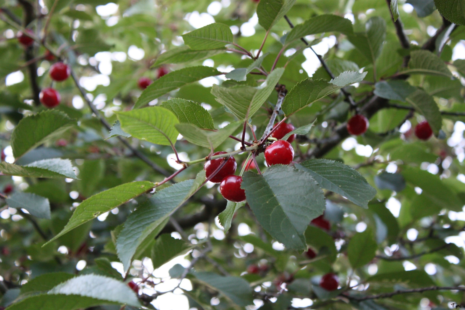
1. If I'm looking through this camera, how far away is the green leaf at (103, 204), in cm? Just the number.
24.7
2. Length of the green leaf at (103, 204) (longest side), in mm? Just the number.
72
